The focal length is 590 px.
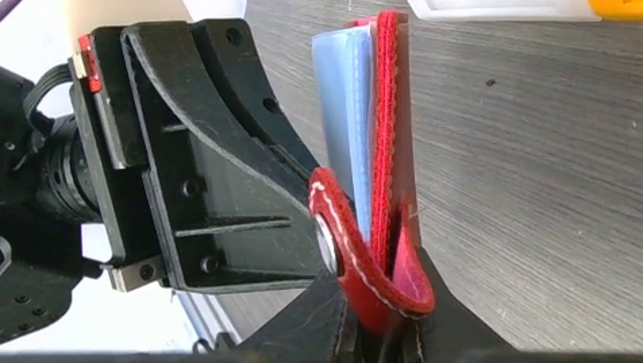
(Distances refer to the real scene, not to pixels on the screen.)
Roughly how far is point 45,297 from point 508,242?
23.6 cm

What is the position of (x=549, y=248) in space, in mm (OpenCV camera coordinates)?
(107, 32, 264)

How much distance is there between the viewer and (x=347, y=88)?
111mm

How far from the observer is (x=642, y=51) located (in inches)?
8.95

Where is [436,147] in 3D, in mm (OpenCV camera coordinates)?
(70, -20, 344)

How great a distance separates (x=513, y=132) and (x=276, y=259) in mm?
149

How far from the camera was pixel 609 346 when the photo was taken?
0.756 ft

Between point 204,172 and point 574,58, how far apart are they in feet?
0.56

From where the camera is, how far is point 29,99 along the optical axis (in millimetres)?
259

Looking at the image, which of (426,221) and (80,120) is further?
(426,221)

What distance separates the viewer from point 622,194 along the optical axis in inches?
9.09

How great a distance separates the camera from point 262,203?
0.21 meters

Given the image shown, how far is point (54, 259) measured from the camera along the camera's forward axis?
0.31 metres

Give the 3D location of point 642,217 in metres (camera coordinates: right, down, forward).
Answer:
(0.130, 0.015, 0.222)

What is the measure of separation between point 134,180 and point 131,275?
0.118ft

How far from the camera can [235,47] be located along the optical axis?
0.24m

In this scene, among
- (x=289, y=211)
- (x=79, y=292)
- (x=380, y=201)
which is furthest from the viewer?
(x=79, y=292)

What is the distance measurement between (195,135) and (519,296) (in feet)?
0.56

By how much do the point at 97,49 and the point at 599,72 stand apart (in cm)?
20.2

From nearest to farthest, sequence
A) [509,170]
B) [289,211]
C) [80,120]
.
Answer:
[289,211]
[80,120]
[509,170]

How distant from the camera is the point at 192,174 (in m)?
0.22

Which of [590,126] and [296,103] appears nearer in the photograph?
[590,126]
